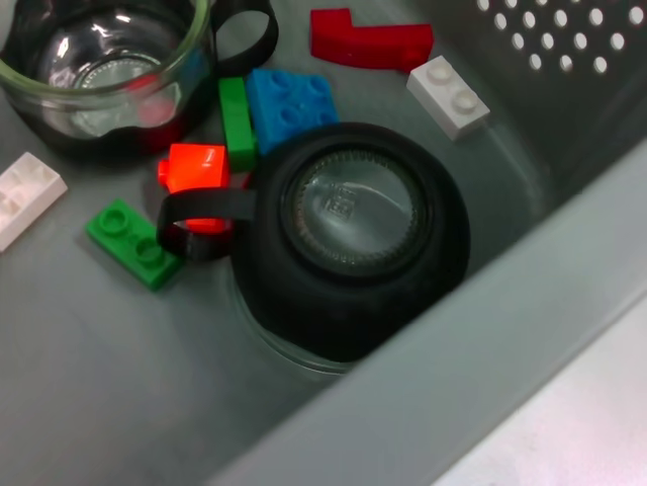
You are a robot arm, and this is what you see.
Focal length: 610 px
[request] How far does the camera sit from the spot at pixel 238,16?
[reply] About 10.5 in.
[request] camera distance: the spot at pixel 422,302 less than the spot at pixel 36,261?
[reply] yes
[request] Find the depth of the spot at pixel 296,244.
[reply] Estimated at 6.8 in.
